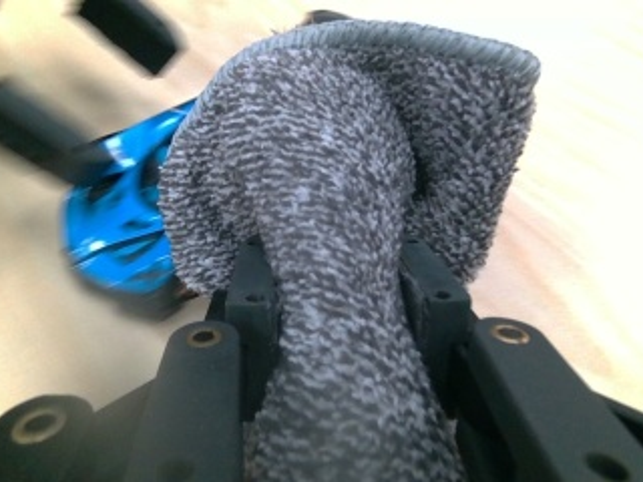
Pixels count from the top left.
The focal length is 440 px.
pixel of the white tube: Not in this picture
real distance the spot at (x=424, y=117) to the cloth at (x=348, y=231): 3.0cm
